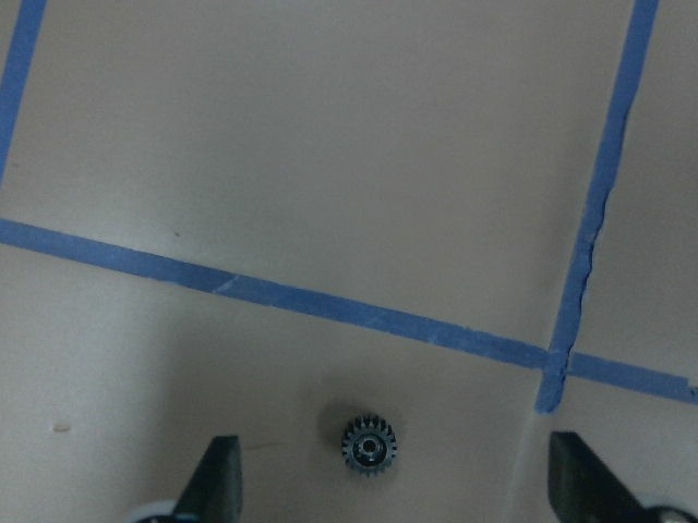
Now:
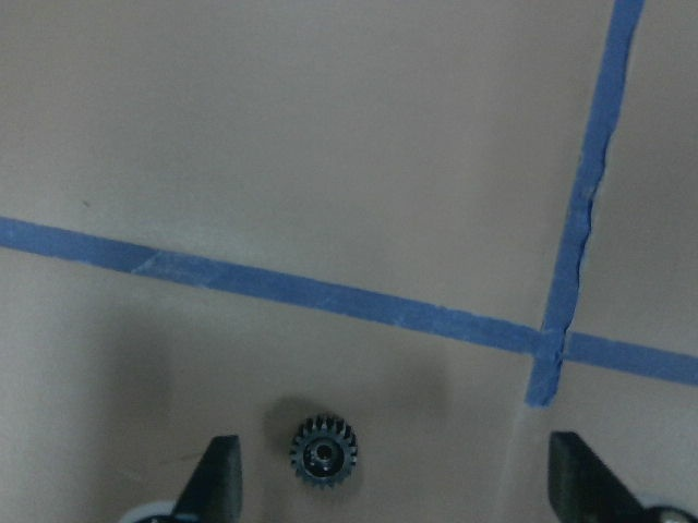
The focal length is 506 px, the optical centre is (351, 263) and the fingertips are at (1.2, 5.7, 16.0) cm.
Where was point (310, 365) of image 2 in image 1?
[358, 374]
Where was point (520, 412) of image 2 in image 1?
[530, 417]
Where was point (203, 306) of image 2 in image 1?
[270, 322]
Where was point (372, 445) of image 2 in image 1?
[406, 442]
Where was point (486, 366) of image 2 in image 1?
[503, 378]
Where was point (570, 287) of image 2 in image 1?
[574, 315]
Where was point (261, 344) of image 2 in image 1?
[318, 356]
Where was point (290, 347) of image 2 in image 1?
[342, 358]
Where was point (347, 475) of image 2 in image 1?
[388, 465]
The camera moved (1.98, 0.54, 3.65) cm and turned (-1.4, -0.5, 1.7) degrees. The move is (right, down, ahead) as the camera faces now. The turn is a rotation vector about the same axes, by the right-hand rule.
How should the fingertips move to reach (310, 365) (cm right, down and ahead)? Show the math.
Match in image 1: (358, 374)
Lens distortion: small
With the camera's turn undone = (358, 374) rotated by (1.4, 0.5, -1.7) degrees = (365, 361)
Disparity in x = 365 - 310 = 55 px
Pixels from centre = 365 - 351 = 14 px
Depth = (focal length * move right - pixels from centre * move ahead) / disparity = (506 * 1.98 - 14 * 3.65) / 55 = (1001.88 - 51.1) / 55 = 950.78 / 55 = 17.3 cm
Right of the camera = (x - centre x) * depth / focal length = (310 - 351) * 17.3 / 506 = -1.4 cm
Down from the camera = (y - centre y) * depth / focal length = (365 - 263) * 17.3 / 506 = 3.5 cm
From the fingertips = (right, down, depth) - fingertips = (-1.4, 3.5, 17.3) - (1.2, 5.7, 16.0) = (-2.6, -2.2, 1.3) cm
Would the fingertips close on that exact spot? no
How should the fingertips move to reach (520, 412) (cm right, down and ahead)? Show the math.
Match in image 1: (530, 417)
Lens distortion: small
With the camera's turn undone = (530, 417) rotated by (1.4, 0.5, -1.7) degrees = (538, 399)
Disparity in x = 538 - 520 = 18 px
Pixels from centre = 538 - 351 = 187 px
Depth = (focal length * move right - pixels from centre * move ahead) / disparity = (506 * 1.98 - 187 * 3.65) / 18 = (1001.88 - 682.55) / 18 = 319.33 / 18 = 17.7 cm
Right of the camera = (x - centre x) * depth / focal length = (520 - 351) * 17.7 / 506 = 5.9 cm
Down from the camera = (y - centre y) * depth / focal length = (412 - 263) * 17.7 / 506 = 5.2 cm
From the fingertips = (right, down, depth) - fingertips = (5.9, 5.2, 17.7) - (1.2, 5.7, 16.0) = (4.7, -0.5, 1.7) cm
Would the fingertips close on that exact spot? no
